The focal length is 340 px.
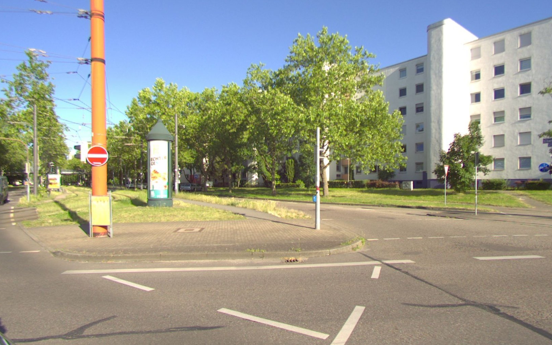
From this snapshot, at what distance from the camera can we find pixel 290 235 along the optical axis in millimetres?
10290

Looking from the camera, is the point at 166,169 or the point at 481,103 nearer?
the point at 166,169

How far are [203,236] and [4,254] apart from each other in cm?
474

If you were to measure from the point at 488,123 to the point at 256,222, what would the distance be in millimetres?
39581

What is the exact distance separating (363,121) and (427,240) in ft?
77.0

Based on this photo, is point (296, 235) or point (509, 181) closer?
point (296, 235)

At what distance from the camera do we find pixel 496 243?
8569mm

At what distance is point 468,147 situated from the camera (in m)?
31.4

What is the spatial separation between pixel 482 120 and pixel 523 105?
4.43m

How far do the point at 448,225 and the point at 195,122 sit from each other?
33335mm

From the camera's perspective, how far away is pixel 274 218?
48.7 ft

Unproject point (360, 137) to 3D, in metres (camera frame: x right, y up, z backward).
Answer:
(8.27, 3.36, -33.40)

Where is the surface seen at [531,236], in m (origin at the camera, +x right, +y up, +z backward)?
(7.46, -1.81, -9.75)

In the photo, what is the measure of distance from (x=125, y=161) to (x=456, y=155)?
6544 centimetres

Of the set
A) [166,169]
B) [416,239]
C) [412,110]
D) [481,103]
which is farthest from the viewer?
[412,110]

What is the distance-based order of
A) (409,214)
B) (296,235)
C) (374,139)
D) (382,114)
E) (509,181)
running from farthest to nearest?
(509,181), (374,139), (382,114), (409,214), (296,235)

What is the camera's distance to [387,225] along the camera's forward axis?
12706mm

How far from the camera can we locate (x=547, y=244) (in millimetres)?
8462

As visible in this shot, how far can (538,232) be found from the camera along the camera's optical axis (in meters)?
10.7

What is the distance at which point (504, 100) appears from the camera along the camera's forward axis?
132ft

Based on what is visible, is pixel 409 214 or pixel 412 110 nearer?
pixel 409 214

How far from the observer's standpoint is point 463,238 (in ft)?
31.2

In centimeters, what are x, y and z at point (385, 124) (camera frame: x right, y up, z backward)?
(1015, 428, -3145)
